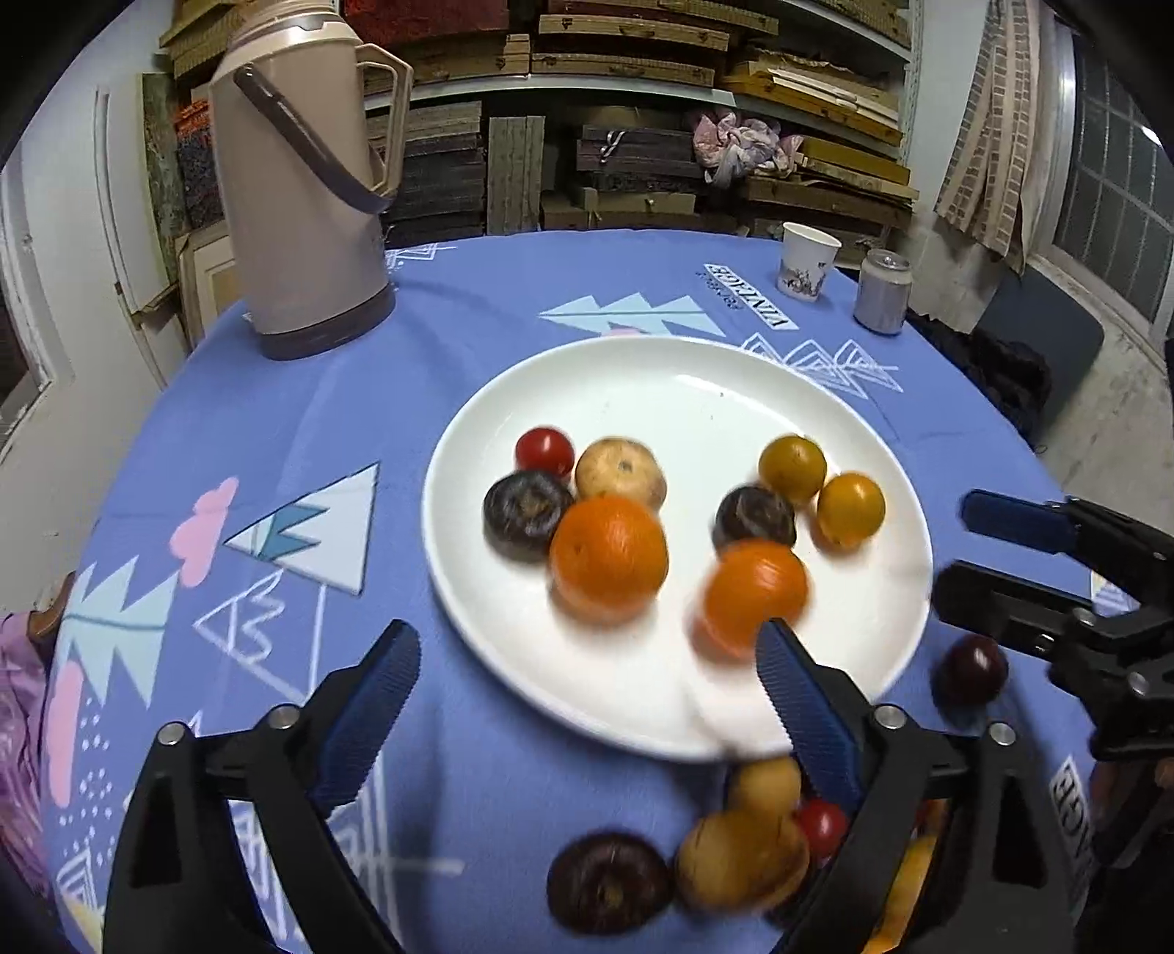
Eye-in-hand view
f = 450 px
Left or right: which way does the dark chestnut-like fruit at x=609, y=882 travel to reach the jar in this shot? Right
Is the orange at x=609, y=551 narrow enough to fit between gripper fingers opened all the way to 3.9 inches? Yes
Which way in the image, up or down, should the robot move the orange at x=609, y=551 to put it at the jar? Up
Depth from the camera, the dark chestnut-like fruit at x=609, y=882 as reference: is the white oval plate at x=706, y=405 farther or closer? Farther
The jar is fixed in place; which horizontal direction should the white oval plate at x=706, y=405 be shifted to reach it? Right
